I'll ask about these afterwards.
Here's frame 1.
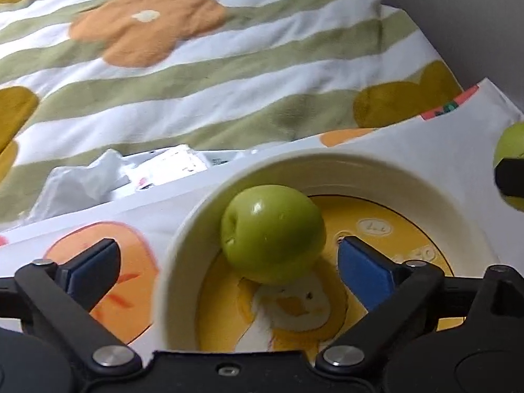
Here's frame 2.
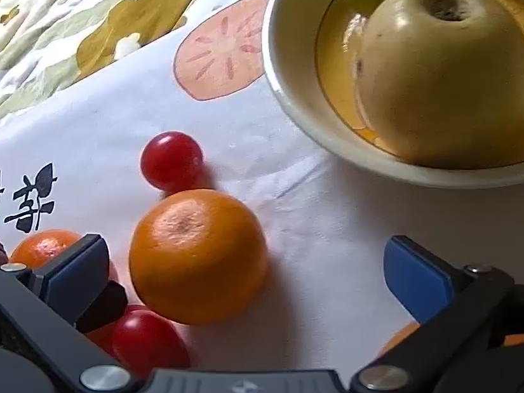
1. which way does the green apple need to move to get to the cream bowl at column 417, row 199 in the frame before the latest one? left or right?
right
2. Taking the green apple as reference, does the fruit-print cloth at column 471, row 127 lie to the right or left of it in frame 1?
right
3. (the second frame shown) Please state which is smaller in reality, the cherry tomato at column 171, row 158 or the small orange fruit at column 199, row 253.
the cherry tomato
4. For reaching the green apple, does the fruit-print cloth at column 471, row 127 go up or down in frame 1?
down
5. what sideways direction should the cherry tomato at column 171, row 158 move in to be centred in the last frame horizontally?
right
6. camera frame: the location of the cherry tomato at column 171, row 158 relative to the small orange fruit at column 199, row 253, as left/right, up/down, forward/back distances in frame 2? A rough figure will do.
2 centimeters left; 3 centimeters up; 6 centimeters forward
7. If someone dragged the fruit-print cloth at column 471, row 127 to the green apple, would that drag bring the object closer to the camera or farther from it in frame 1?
closer
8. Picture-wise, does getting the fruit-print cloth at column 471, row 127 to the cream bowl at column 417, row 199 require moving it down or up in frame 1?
down
